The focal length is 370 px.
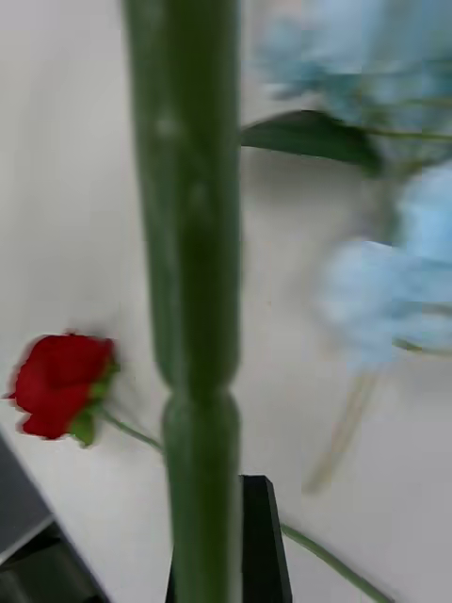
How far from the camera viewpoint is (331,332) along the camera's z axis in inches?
8.71

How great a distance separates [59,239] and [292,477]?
0.945 ft

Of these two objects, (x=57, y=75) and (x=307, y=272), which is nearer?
(x=307, y=272)

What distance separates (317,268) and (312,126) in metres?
0.079

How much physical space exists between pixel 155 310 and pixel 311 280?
0.407 feet

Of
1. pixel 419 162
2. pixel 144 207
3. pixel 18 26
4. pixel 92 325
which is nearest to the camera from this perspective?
pixel 419 162

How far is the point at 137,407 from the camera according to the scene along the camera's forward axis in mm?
306

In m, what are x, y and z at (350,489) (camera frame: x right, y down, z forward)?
(0.077, 0.111, 0.218)

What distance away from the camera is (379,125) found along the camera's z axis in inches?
7.19

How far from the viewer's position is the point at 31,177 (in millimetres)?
373

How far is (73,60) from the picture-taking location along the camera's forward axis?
336mm

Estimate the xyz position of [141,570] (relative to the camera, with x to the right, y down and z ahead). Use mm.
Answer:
(-67, 227, 310)

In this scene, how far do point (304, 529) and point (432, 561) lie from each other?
71 millimetres

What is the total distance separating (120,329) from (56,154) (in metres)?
0.183

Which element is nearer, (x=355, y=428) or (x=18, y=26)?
(x=355, y=428)

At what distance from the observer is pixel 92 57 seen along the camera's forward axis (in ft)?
1.057

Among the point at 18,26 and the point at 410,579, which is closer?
the point at 410,579

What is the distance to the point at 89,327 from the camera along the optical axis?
0.333 m

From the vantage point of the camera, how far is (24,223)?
38.2cm

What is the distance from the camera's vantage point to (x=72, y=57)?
0.336 meters

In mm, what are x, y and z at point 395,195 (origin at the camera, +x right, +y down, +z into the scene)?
(96, -59, 201)

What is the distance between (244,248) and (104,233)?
0.138m

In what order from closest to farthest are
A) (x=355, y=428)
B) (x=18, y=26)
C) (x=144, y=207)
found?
(x=355, y=428)
(x=144, y=207)
(x=18, y=26)
